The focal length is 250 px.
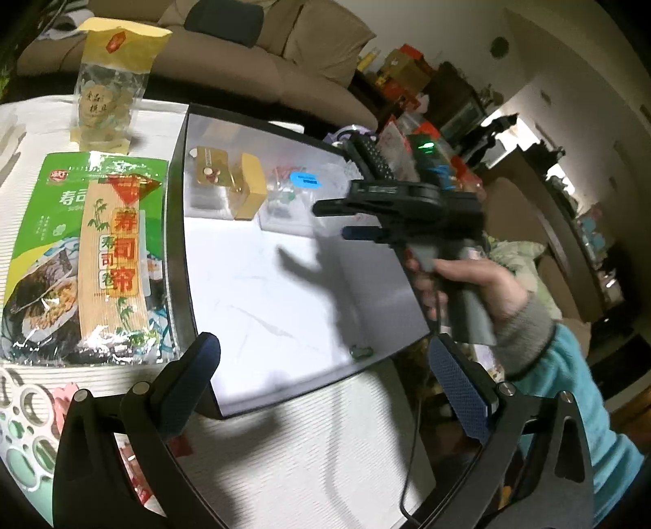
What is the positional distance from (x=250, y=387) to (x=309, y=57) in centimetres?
152.2

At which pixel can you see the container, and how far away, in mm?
[181, 228], 162 mm

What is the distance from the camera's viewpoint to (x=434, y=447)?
12.97 inches

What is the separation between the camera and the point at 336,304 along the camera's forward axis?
382 millimetres

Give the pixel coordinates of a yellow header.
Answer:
(125,46)

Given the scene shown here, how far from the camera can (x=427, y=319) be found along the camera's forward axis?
305 mm

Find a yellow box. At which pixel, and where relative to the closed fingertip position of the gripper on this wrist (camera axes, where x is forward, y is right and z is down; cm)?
(252,185), offset (17.7, -9.1, -13.6)

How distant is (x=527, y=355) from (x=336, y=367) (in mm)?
238

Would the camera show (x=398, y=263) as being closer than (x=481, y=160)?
Yes

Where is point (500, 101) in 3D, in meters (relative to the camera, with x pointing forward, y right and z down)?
(2.003, 2.160, -1.976)

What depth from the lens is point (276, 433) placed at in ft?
0.737

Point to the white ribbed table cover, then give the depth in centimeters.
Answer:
(293, 447), 22.4 centimeters

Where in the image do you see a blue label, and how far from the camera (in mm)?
(305, 179), 346 mm

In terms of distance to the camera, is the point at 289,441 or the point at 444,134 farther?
the point at 444,134

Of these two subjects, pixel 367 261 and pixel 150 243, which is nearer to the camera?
pixel 150 243

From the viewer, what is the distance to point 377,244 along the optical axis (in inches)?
14.66

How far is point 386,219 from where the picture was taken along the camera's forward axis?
9.41 inches

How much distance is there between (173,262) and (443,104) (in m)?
2.466

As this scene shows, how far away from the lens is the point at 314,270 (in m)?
0.389

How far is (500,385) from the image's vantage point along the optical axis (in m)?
0.067

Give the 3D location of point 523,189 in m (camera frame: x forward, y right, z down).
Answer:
(1.341, 1.459, -0.542)

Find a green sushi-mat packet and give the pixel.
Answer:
[87, 260]

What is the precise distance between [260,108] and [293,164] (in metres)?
0.697
